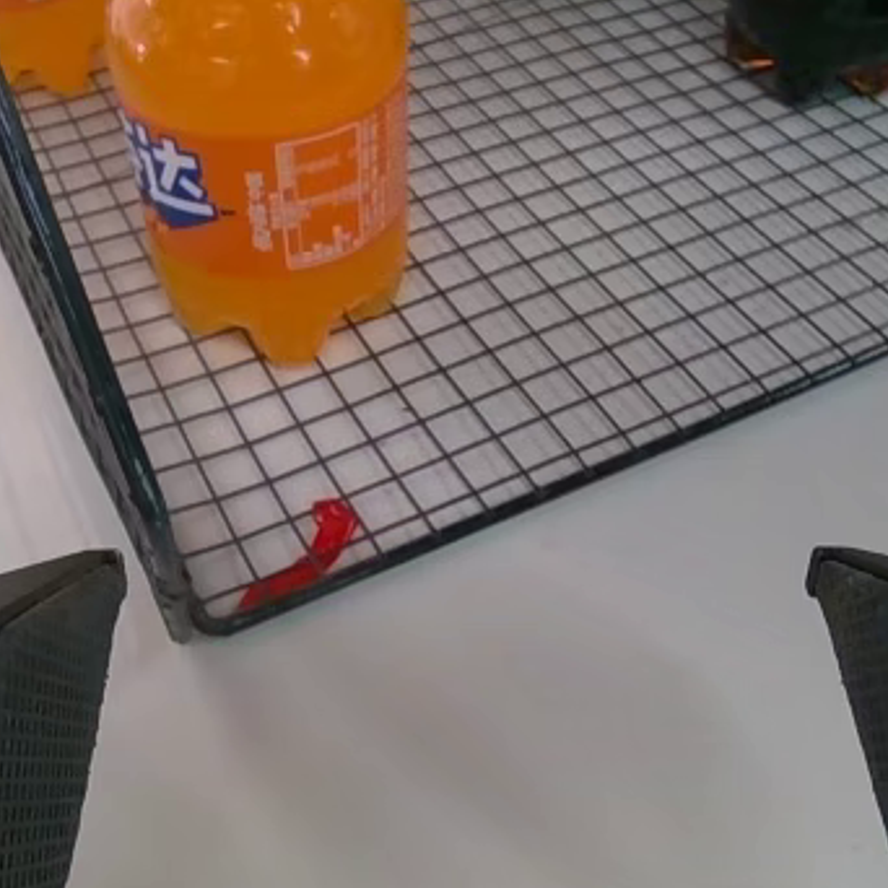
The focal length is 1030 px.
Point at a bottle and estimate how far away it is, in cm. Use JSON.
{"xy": [255, 14], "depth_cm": 18.5}
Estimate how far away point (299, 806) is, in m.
0.18
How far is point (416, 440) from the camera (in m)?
0.23
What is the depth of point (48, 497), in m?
0.22
